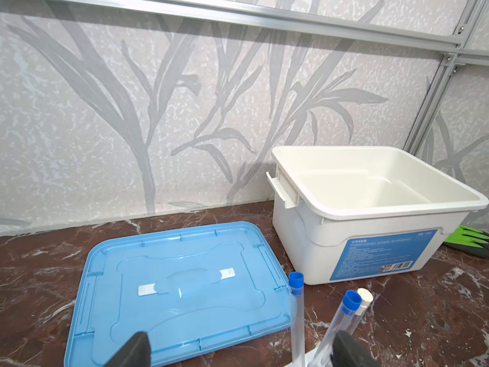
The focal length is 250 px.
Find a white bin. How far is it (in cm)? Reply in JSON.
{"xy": [368, 209], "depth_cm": 35.5}
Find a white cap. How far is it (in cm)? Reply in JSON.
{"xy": [363, 292], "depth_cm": 24.8}
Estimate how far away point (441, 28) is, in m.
0.641
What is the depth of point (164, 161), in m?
0.570
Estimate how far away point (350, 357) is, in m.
0.079
